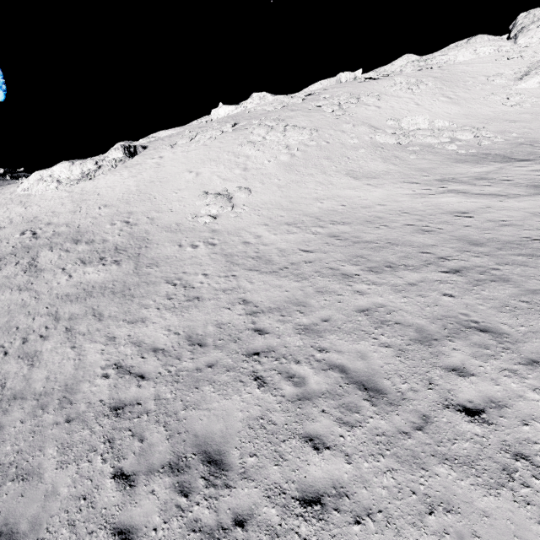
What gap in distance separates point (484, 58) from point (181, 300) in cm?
5793

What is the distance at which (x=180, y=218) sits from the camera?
20219 millimetres

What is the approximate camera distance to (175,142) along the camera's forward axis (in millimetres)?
33750

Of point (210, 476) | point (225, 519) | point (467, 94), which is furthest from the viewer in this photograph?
point (467, 94)

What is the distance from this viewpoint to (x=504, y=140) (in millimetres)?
23453

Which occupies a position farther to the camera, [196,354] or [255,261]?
[255,261]

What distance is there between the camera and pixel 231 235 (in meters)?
17.1

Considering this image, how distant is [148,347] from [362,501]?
7.99 m

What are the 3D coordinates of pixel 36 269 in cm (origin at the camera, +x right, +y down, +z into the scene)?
(-1430, -3, 1655)

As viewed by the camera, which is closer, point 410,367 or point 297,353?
point 410,367

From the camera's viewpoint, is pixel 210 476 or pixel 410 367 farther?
pixel 410 367

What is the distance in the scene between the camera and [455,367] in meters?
7.07

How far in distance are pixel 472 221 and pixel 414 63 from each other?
46.7 metres

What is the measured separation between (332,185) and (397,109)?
60.3 ft

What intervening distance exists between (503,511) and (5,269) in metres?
24.2

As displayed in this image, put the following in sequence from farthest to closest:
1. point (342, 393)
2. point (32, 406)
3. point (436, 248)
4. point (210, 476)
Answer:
point (436, 248), point (32, 406), point (342, 393), point (210, 476)

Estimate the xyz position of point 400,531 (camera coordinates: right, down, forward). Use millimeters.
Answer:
(2227, 4476, 4613)

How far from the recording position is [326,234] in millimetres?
15219

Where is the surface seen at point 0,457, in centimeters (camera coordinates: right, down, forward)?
(-705, 491, 706)

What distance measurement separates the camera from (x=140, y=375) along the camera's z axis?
877 centimetres

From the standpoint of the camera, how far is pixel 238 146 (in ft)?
92.6

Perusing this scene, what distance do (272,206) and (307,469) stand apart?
1657 cm

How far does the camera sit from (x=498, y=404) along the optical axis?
613 centimetres
